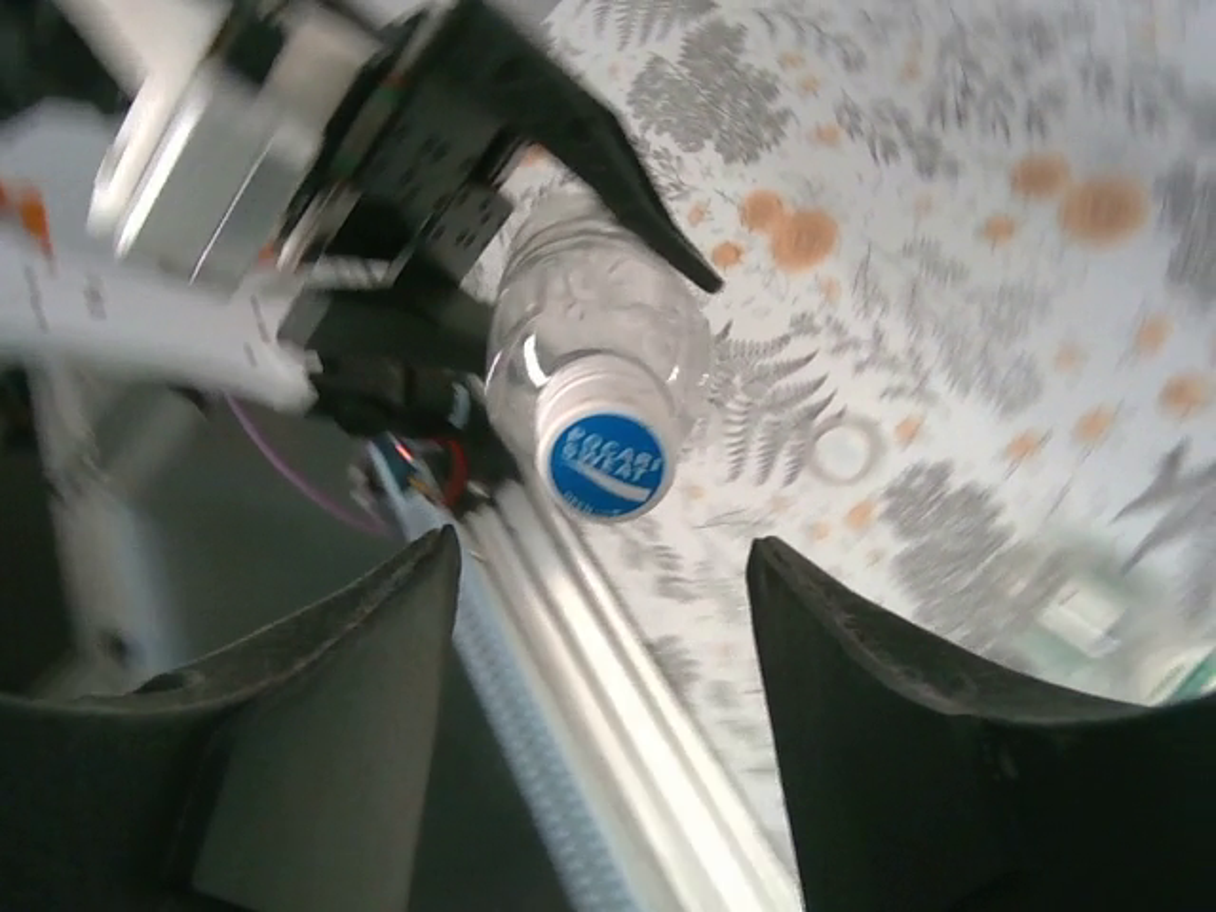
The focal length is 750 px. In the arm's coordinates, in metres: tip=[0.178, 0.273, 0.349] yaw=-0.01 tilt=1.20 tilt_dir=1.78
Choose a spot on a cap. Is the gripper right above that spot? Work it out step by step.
Cap: at (603, 462)
Going straight down, the gripper lands at: (888, 628)
Gap right in the image: about 0.000 m
Gap up in the image: about 0.018 m
Image right, in the arm's axes = (cos(yaw), sin(yaw)) = (cos(-0.01), sin(-0.01)) = (1.000, -0.010)
Image up, in the arm's axes = (-sin(yaw), cos(yaw)) = (0.010, 1.000)
Move = gap right * image right + gap up * image up = 0.000 * (1.000, -0.010) + 0.018 * (0.010, 1.000) = (0.000, 0.018) m
Target = tip + move = (0.178, 0.273) + (0.000, 0.018) = (0.178, 0.291) m
Distance to move = sqrt(0.000^2 + 0.018^2) = 0.018 m
Lined up (within 0.02 m)? 0.018 < 0.02, so yes
